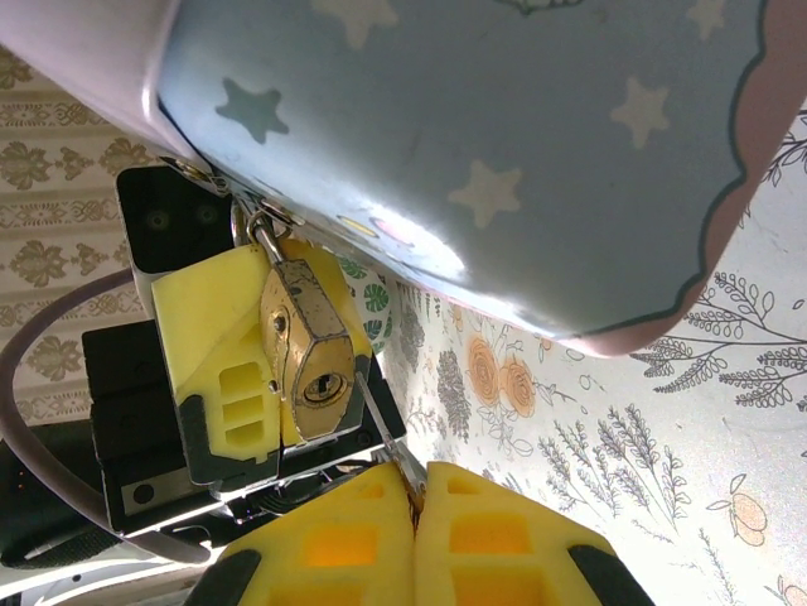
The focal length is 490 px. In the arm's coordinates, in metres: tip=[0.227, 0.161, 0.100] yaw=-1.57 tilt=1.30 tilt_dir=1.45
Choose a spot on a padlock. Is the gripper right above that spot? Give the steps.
Padlock: at (309, 344)
Going straight down, the gripper lands at: (774, 412)
Offset right in the picture ≈ -0.013 m
Offset up in the picture ≈ 0.027 m
Picture right, in the arm's axes = (cos(yaw), sin(yaw)) = (cos(-1.57), sin(-1.57)) = (0.001, -1.000)
Picture up, in the arm's axes = (-sin(yaw), cos(yaw)) = (1.000, 0.001)
Move = offset right × picture right + offset up × picture up = -0.013 × (0.001, -1.000) + 0.027 × (1.000, 0.001) = (0.027, 0.013) m
New position = tip + move = (0.227, 0.161) + (0.027, 0.013) = (0.254, 0.174) m
Length of the move = √(0.027² + 0.013²) = 0.030 m
Lined up (within 0.02 m)? 0.030 ≥ 0.02, so no
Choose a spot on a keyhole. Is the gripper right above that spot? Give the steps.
Keyhole: at (322, 388)
Going straight down, the gripper lands at: (774, 412)
Offset right in the picture ≈ -0.016 m
Offset up in the picture ≈ 0.015 m
Picture right, in the arm's axes = (cos(yaw), sin(yaw)) = (cos(-1.57), sin(-1.57)) = (0.001, -1.000)
Picture up, in the arm's axes = (-sin(yaw), cos(yaw)) = (1.000, 0.001)
Move = offset right × picture right + offset up × picture up = -0.016 × (0.001, -1.000) + 0.015 × (1.000, 0.001) = (0.015, 0.016) m
New position = tip + move = (0.227, 0.161) + (0.015, 0.016) = (0.242, 0.177) m
Length of the move = √(0.015² + 0.016²) = 0.022 m
Lined up (within 0.02 m)? 0.022 ≥ 0.02, so no
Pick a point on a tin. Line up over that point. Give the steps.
Tin: at (505, 152)
Going straight down, the gripper lands at: (774, 412)
Offset right in the picture ≈ 0.032 m, after correcting for the viewing angle (in raw pixels, the point is left of the landing spot)
Offset up in the picture ≈ 0.062 m
Picture right, in the arm's axes = (cos(yaw), sin(yaw)) = (cos(-1.57), sin(-1.57)) = (0.001, -1.000)
Picture up, in the arm's axes = (-sin(yaw), cos(yaw)) = (1.000, 0.001)
Move = offset right × picture right + offset up × picture up = 0.032 × (0.001, -1.000) + 0.062 × (1.000, 0.001) = (0.062, -0.032) m
New position = tip + move = (0.227, 0.161) + (0.062, -0.032) = (0.289, 0.129) m
Length of the move = √(0.062² + (-0.032)²) = 0.070 m
Lined up to begin with (within 0.02 m)? 0.070 ≥ 0.02, so no
